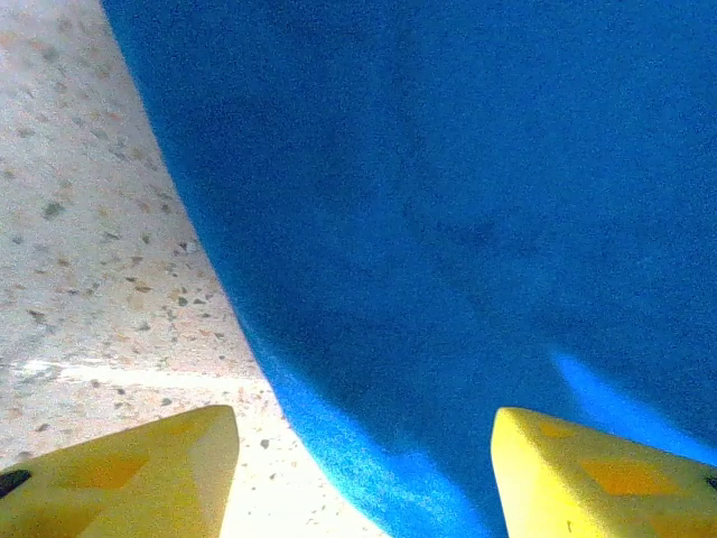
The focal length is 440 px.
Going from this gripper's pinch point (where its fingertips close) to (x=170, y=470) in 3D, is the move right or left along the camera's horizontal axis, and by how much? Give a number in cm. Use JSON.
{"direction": "left", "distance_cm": 2.9}

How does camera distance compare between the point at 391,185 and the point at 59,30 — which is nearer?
the point at 59,30

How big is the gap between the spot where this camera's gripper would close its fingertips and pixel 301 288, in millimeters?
49

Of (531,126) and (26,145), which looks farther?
(531,126)

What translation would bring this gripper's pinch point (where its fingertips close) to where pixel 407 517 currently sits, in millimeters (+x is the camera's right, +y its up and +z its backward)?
(17, -59, -69)

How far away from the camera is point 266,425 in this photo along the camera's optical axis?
0.479 feet

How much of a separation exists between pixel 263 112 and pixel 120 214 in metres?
0.043

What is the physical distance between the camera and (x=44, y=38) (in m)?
0.088

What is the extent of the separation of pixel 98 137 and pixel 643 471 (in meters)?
0.123

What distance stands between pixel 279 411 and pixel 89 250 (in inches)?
3.06

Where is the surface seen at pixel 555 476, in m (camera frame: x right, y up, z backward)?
(0.030, -0.031, -0.065)

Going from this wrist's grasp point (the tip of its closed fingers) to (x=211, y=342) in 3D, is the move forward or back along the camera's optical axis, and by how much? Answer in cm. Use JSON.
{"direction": "forward", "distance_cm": 3.4}

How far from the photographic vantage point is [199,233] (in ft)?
0.370

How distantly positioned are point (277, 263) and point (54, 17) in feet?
0.238

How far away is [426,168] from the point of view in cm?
13.3

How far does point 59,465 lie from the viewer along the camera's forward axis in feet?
0.214

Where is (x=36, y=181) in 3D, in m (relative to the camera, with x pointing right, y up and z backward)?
(-0.071, 0.019, -0.095)

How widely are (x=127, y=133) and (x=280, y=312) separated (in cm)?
6.0

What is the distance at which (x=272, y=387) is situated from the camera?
13.8 cm

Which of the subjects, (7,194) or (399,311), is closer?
(7,194)

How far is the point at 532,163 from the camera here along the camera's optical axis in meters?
0.150

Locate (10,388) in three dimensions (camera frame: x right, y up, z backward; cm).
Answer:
(-8.6, -3.0, -10.7)

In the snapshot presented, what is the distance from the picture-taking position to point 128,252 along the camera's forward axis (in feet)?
0.356

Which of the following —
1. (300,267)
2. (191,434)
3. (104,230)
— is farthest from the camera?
(300,267)

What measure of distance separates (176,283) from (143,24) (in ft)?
0.201

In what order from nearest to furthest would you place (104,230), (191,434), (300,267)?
(191,434) → (104,230) → (300,267)

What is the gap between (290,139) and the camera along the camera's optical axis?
11.3cm
